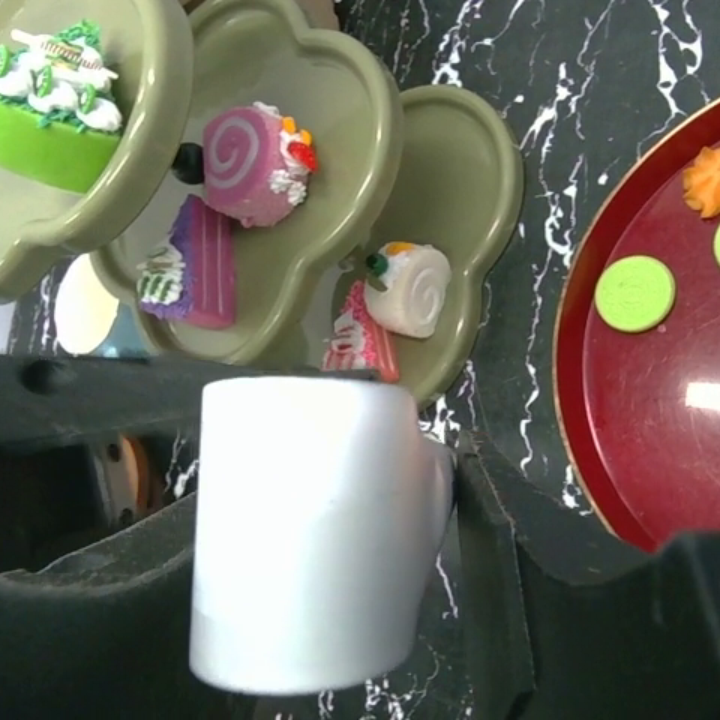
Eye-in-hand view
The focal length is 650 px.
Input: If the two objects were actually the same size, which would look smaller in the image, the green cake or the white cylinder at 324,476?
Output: the green cake
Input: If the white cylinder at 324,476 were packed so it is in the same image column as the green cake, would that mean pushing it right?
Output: no
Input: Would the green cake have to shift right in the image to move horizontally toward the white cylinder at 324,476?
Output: yes
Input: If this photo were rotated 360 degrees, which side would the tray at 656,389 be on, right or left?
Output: right
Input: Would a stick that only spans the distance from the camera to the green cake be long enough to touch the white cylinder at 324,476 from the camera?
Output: yes
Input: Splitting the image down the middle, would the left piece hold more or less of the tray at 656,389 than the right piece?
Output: less
